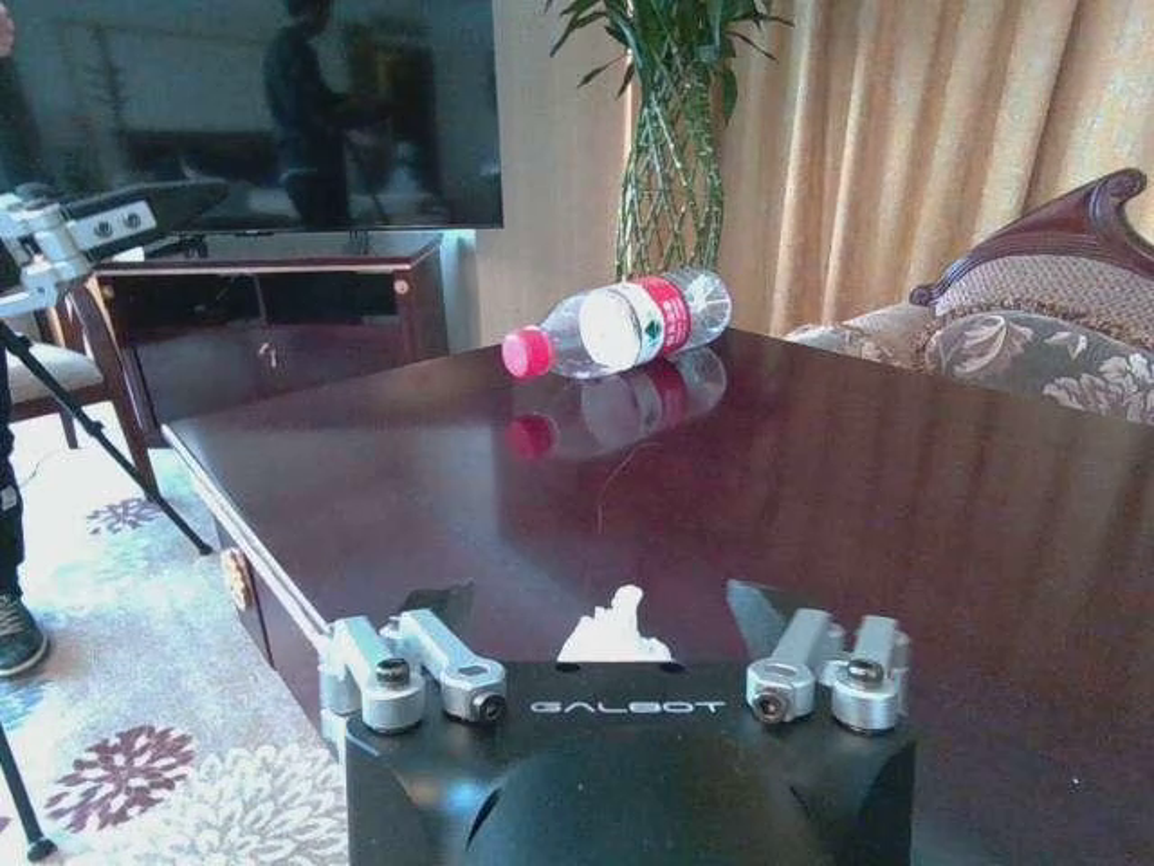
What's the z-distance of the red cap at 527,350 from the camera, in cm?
roughly 46.4 centimetres
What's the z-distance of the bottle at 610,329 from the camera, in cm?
roughly 50.3 centimetres
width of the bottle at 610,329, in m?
roughly 0.059 metres
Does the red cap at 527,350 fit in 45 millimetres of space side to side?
yes
